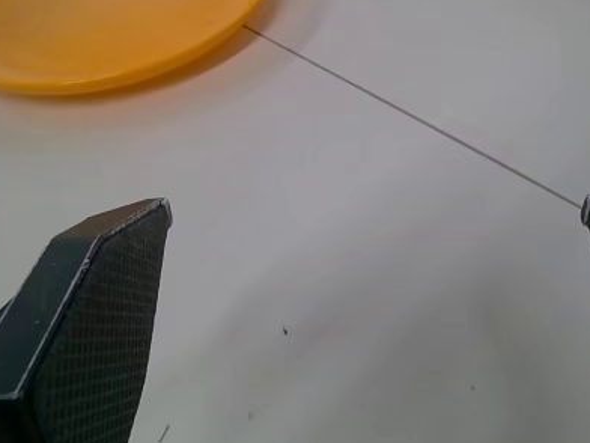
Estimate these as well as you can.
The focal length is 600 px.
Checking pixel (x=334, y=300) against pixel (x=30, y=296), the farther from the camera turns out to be pixel (x=334, y=300).
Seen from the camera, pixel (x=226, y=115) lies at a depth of 279 millimeters.
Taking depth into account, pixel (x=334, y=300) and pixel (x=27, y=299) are 147 millimeters apart.
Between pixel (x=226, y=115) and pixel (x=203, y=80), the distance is 30 millimeters.
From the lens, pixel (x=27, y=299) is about 67 millimeters away.
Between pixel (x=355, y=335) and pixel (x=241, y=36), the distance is 191 millimeters.
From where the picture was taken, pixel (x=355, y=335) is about 196 millimeters away.
